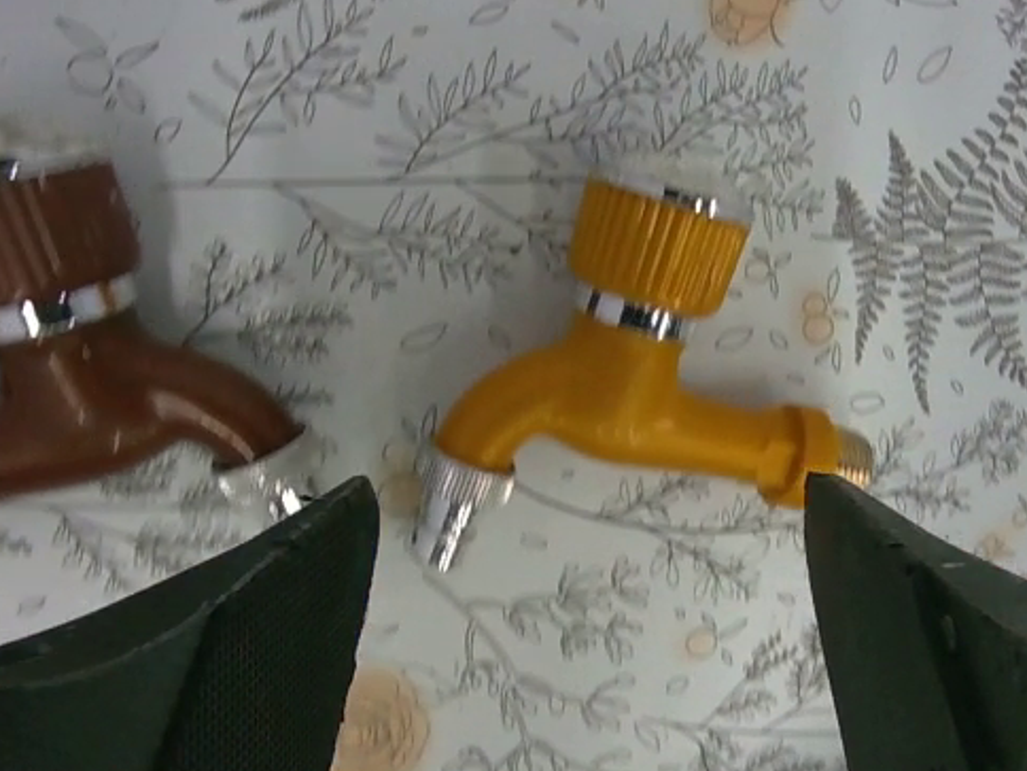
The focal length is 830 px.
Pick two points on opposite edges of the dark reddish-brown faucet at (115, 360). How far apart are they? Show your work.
True size: about 5.8 cm
Opposite edges: (115, 175), (115, 470)
Apparent size = 470 - 175 = 295 px
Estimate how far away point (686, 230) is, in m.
0.170
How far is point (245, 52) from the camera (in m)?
0.178
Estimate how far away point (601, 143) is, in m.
0.201
